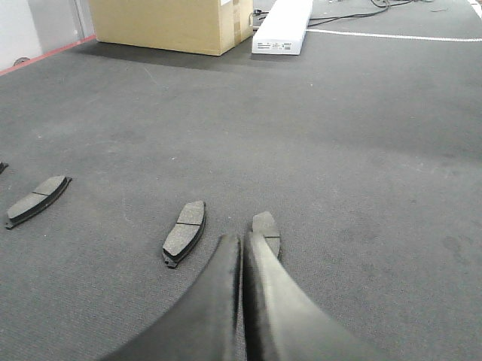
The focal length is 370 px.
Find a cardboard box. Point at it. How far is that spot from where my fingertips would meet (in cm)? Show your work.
Where the fingertips would meet: at (240, 261), depth ≈ 12.0 cm
Cardboard box: at (201, 26), depth ≈ 105.3 cm
Ahead = object depth - fingertip depth = 105.3 - 12.0 = 93.3 cm
Right of the fingertips ≈ -11.0 cm
Down from the fingertips ≈ -43.1 cm
Total distance = sqrt(ahead^2 + right^2 + down^2) = sqrt(93.3^2 + (-11.0)^2 + (-43.1)^2) = 103.4 cm
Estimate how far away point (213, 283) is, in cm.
8.6
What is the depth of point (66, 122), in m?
0.754
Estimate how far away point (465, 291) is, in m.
0.393
